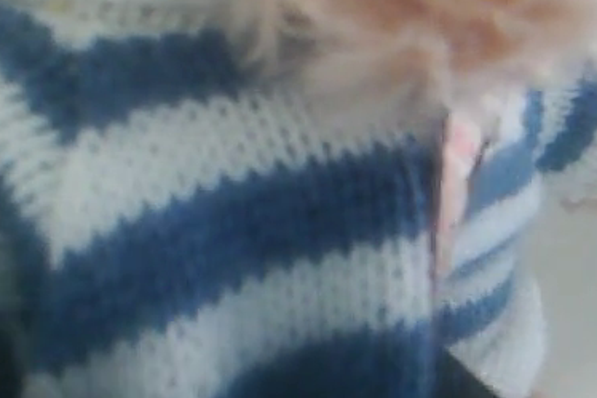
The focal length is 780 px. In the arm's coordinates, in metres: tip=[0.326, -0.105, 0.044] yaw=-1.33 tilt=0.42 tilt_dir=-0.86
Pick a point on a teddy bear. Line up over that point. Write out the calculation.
Teddy bear: at (248, 104)
Spot straight below the gripper: (126, 257)
Offset right in the picture: about -0.011 m (measured parallel to the ground, though from here the point appears right of the landing spot)
Offset up in the picture: about 0.044 m
Picture right, in the arm's axes = (cos(yaw), sin(yaw)) = (cos(-1.33), sin(-1.33)) = (0.238, -0.971)
Picture up, in the arm's axes = (-sin(yaw), cos(yaw)) = (0.971, 0.238)
Move = offset right * picture right + offset up * picture up = -0.011 * (0.238, -0.971) + 0.044 * (0.971, 0.238) = (0.040, 0.021) m
New position = tip + move = (0.326, -0.105) + (0.040, 0.021) = (0.366, -0.084) m
Distance to move = sqrt(0.040^2 + 0.021^2) = 0.045 m
Lined up already (within 0.02 m)? 0.045 >= 0.02, so no
